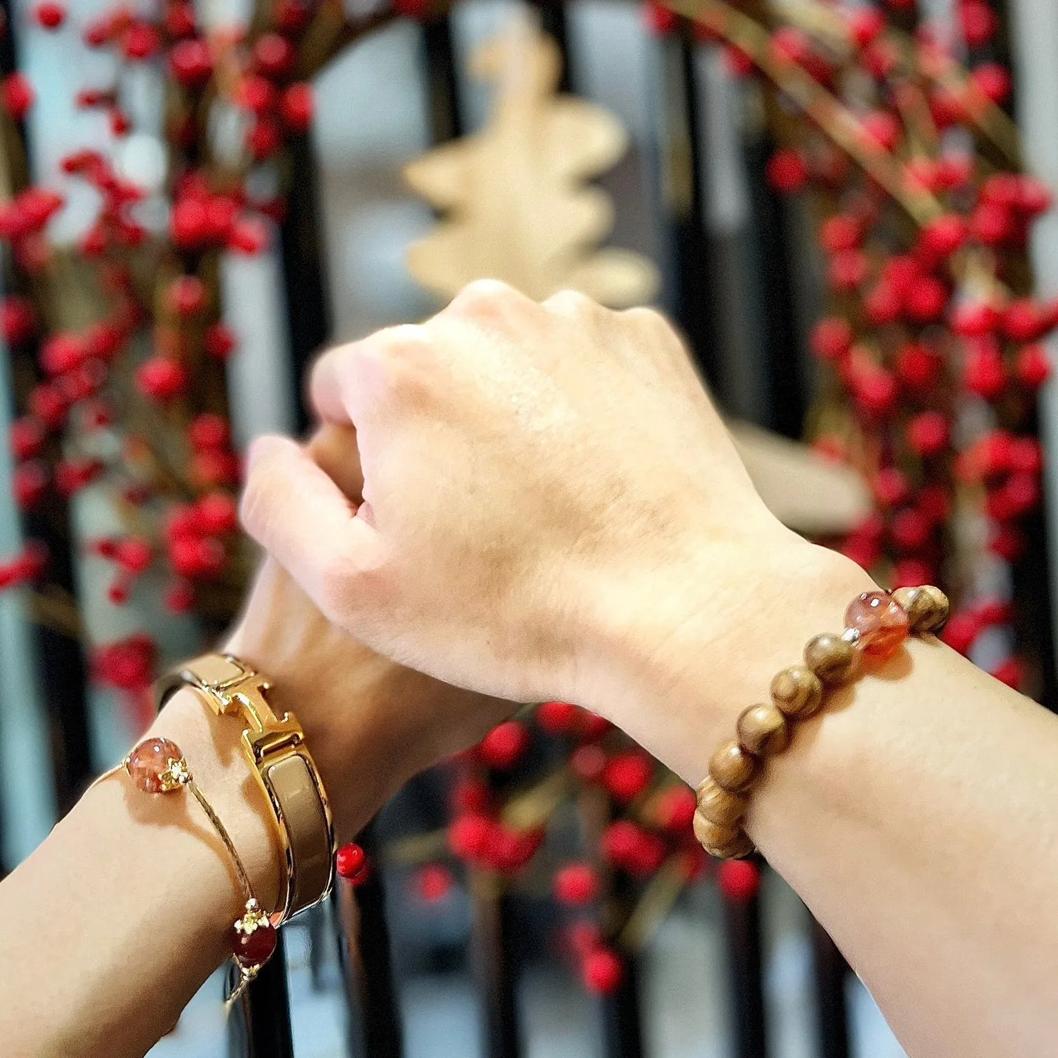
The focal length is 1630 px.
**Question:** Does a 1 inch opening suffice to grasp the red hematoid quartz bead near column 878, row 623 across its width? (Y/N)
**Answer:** Y

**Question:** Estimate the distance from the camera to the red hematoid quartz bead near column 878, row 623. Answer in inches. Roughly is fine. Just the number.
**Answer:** 12

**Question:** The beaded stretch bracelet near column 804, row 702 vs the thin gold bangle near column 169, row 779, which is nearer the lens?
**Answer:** beaded stretch bracelet

